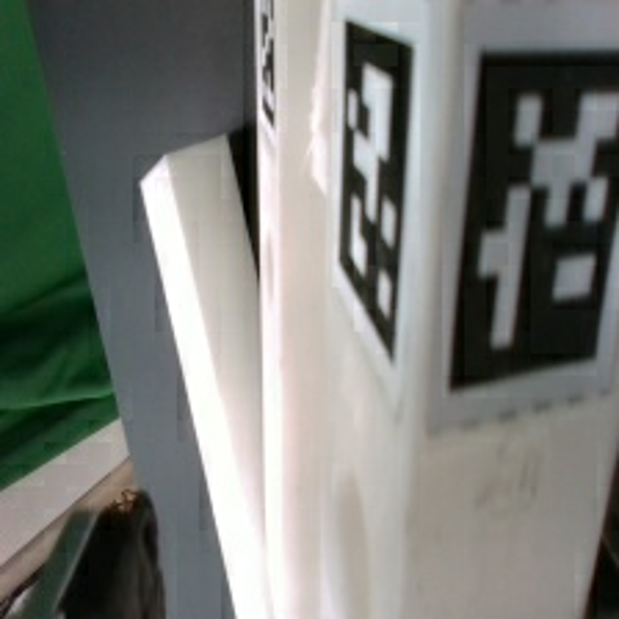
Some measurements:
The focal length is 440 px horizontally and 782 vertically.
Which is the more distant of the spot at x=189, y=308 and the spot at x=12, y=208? spot at x=12, y=208
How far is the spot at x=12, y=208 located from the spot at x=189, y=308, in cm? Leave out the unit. 54.0
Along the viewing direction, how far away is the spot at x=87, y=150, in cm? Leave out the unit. 26.1
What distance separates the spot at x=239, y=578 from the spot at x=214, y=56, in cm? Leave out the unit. 11.9
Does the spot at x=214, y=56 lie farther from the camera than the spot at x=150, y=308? no
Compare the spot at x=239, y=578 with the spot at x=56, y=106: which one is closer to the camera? spot at x=239, y=578
